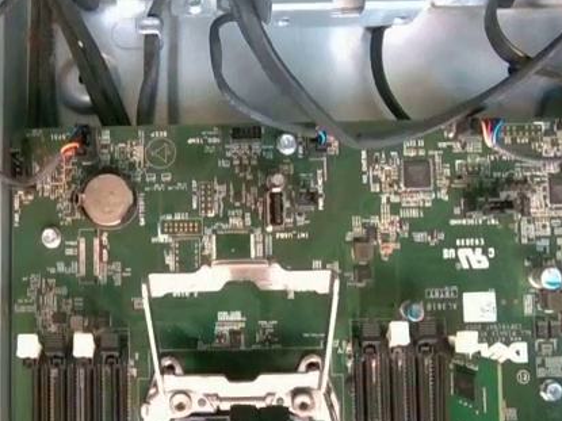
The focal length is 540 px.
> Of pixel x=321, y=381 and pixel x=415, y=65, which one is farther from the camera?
pixel x=415, y=65
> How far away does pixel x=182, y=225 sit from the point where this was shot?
about 8.3in
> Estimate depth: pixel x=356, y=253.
about 8.4in
